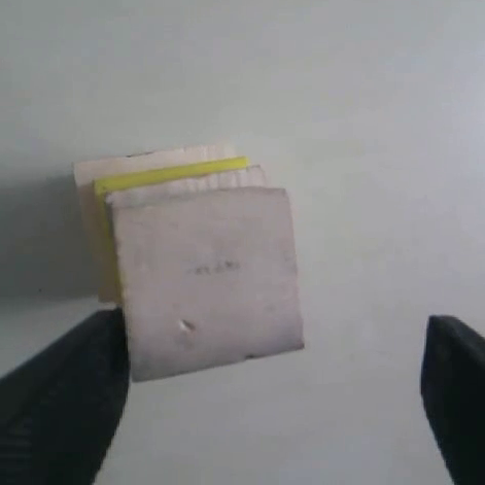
> Relative to my fingertips, how far to the side is the top cube at x=209, y=280, in mm?
left: 17 mm
> wrist cam: the top cube at x=209, y=280 above or below the jaws' center line, how far
I need it in mm.
up: 19 mm
